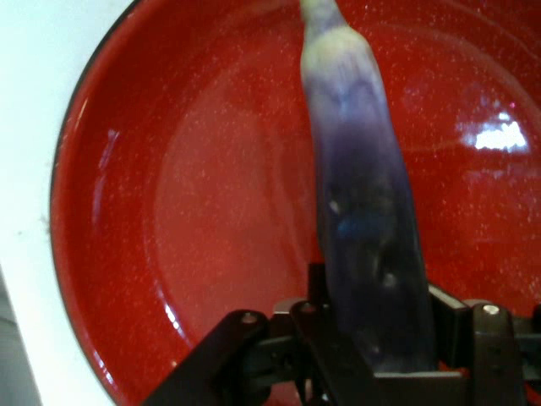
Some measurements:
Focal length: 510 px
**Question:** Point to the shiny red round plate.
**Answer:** (187, 220)

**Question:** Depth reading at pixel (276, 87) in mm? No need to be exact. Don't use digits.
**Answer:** two hundred thirty-two millimetres

